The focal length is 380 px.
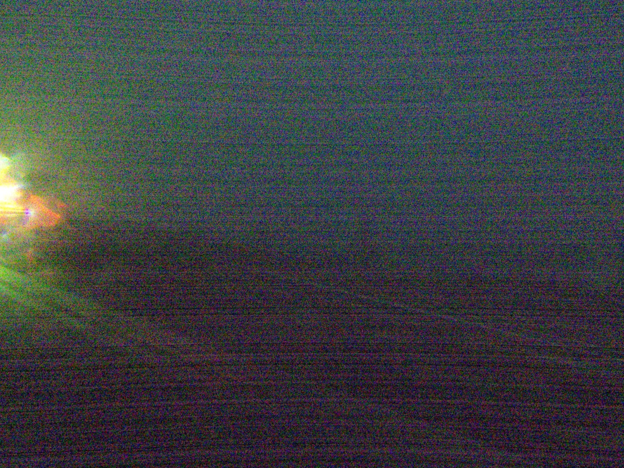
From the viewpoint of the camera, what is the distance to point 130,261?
41.1 feet

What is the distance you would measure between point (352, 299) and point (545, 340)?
15.0 feet

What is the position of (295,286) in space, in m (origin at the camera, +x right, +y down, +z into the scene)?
(-0.41, 1.34, 10.24)

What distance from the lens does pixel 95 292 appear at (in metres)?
10.2

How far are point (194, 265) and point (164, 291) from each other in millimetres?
2357

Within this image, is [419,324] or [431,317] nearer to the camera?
[419,324]

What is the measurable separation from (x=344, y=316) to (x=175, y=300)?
3.97 metres

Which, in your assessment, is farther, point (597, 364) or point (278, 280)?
point (278, 280)

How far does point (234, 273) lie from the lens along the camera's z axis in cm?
1118

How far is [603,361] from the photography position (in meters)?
6.85

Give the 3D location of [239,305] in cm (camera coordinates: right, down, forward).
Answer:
(-172, 165, 929)

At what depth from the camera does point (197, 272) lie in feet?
37.4

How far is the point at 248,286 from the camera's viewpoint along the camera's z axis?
33.8ft

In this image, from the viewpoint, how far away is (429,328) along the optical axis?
295 inches

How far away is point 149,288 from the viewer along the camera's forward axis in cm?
960

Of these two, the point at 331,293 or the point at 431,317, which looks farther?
the point at 331,293

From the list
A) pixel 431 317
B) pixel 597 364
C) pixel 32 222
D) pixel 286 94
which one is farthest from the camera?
pixel 32 222

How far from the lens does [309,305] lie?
8.88 metres

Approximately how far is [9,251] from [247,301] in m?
12.0

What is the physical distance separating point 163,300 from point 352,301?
4.39m

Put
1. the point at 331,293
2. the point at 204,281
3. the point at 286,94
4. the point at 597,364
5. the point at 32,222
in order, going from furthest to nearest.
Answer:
the point at 32,222 > the point at 204,281 > the point at 331,293 > the point at 597,364 > the point at 286,94

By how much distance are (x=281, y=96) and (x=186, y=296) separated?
361 inches

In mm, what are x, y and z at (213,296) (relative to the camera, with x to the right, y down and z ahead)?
(-2450, 1511, 9813)
